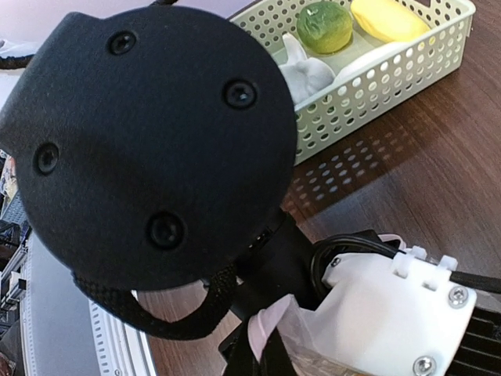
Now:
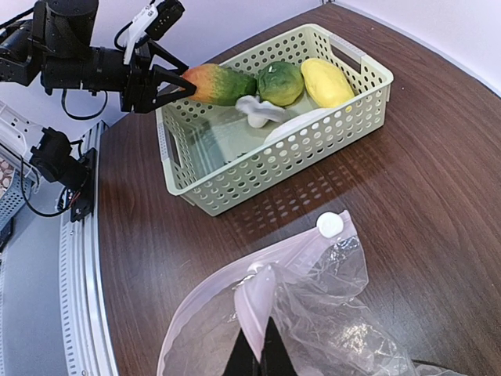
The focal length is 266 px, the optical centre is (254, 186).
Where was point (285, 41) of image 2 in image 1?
out of view
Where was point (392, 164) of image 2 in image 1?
[478, 111]
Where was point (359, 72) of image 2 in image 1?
[428, 5]
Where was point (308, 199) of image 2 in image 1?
[387, 153]
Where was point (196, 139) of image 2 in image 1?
hidden
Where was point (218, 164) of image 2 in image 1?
hidden
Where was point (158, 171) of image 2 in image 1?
hidden
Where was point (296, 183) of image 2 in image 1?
[369, 135]
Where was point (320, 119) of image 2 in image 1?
[404, 50]
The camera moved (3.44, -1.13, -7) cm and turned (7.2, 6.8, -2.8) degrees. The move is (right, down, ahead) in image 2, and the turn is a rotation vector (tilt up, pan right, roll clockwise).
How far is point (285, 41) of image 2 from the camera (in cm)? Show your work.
In image 1: out of view, so can't triangulate
Depth ≈ 39.3 cm
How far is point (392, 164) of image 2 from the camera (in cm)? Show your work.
In image 1: (478, 111)
Lens distortion: too large to triangulate
Depth ≈ 29.9 cm
